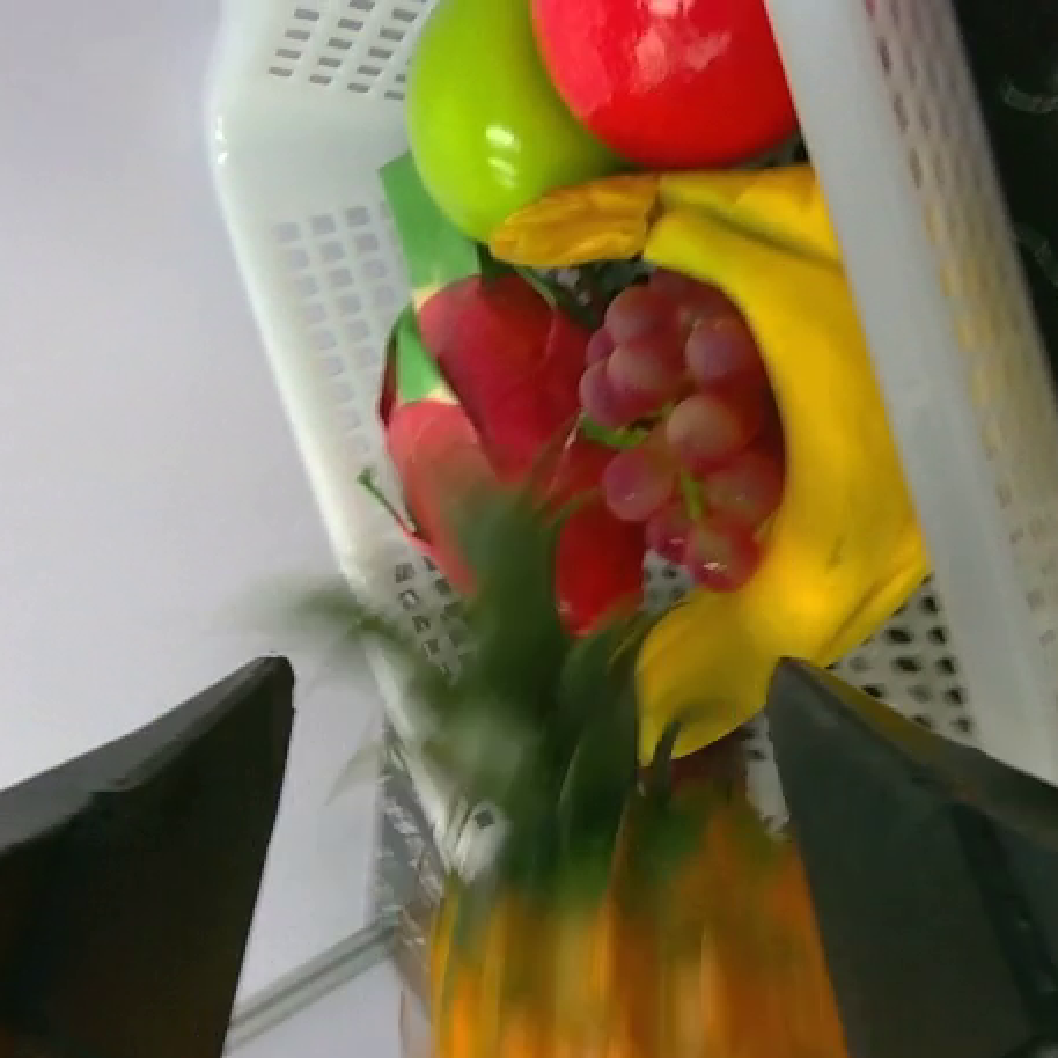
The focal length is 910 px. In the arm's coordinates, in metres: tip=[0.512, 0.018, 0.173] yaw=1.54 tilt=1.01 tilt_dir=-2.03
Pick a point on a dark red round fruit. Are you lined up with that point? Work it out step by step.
Dark red round fruit: at (679, 82)
Where the gripper would land if it went straight down: (884, 536)
Error right in the image ≈ -0.061 m
Error up in the image ≈ 0.086 m
Image right, in the arm's axes = (cos(yaw), sin(yaw)) = (cos(1.54), sin(1.54)) = (0.031, 1.000)
Image up, in the arm's axes = (-sin(yaw), cos(yaw)) = (-1.000, 0.031)
Move = error right × image right + error up × image up = -0.061 × (0.031, 1.000) + 0.086 × (-1.000, 0.031) = (-0.088, -0.058) m
Goal = tip + move = (0.512, 0.018) + (-0.088, -0.058) = (0.424, -0.040) m
Length of the move = √((-0.088)² + (-0.058)²) = 0.105 m
Lined up (within 0.02 m)? 0.105 ≥ 0.02, so no
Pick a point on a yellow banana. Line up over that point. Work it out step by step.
Yellow banana: at (746, 232)
Where the gripper would land if it went straight down: (884, 536)
Error right in the image ≈ -0.046 m
Error up in the image ≈ 0.057 m
Image right, in the arm's axes = (cos(yaw), sin(yaw)) = (cos(1.54), sin(1.54)) = (0.031, 1.000)
Image up, in the arm's axes = (-sin(yaw), cos(yaw)) = (-1.000, 0.031)
Move = error right × image right + error up × image up = -0.046 × (0.031, 1.000) + 0.057 × (-1.000, 0.031) = (-0.058, -0.044) m
Goal = tip + move = (0.512, 0.018) + (-0.058, -0.044) = (0.454, -0.026) m
Length of the move = √((-0.058)² + (-0.044)²) = 0.073 m
Lined up already (within 0.02 m)? 0.073 ≥ 0.02, so no
